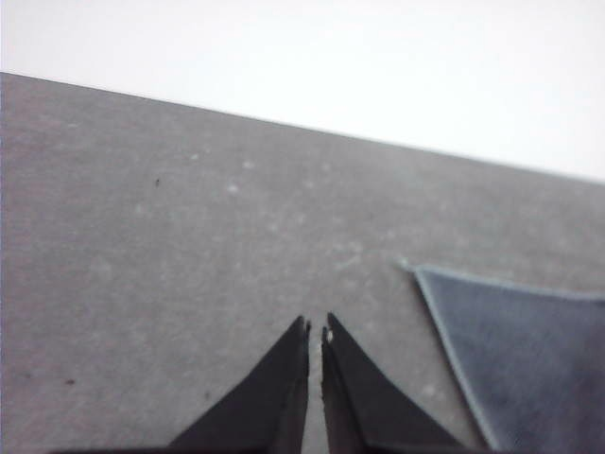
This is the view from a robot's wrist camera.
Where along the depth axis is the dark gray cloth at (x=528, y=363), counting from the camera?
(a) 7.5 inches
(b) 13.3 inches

(b) 13.3 inches

